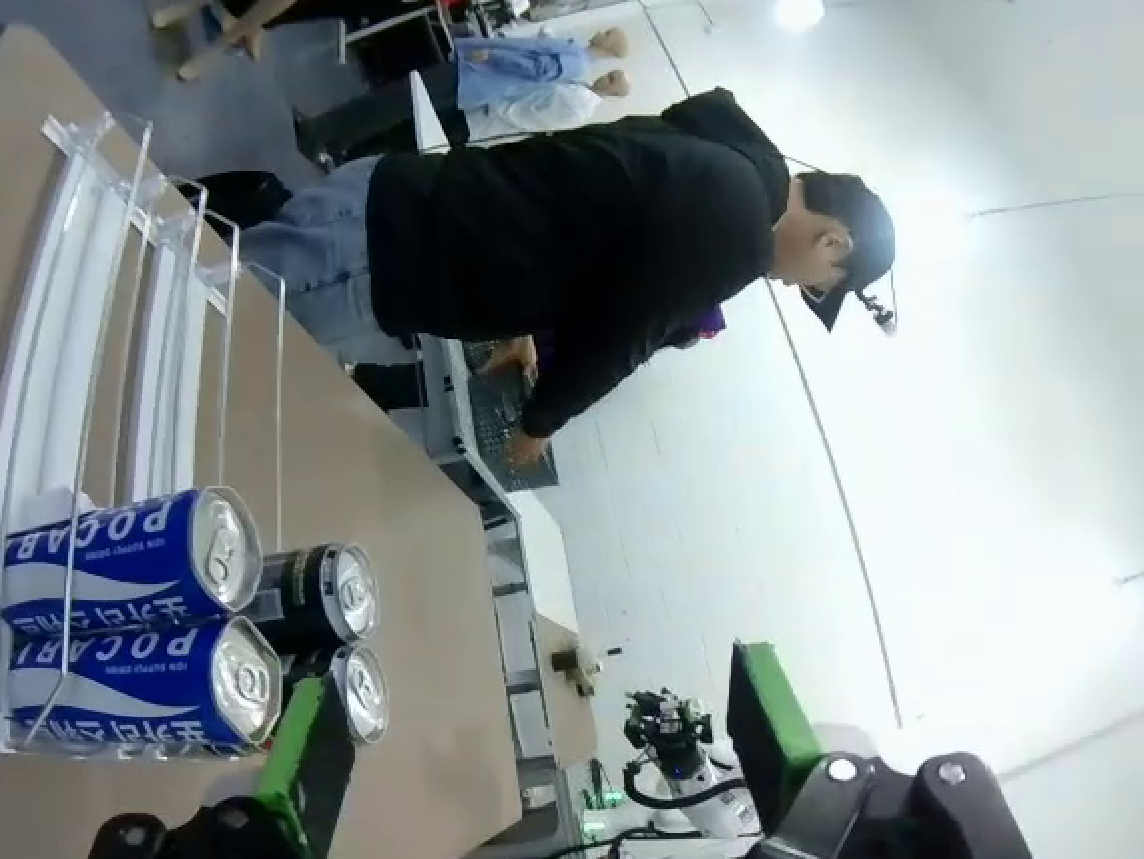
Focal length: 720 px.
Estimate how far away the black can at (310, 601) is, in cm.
37.5
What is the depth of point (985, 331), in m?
4.074
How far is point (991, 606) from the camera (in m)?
3.805
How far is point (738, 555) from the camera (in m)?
4.541
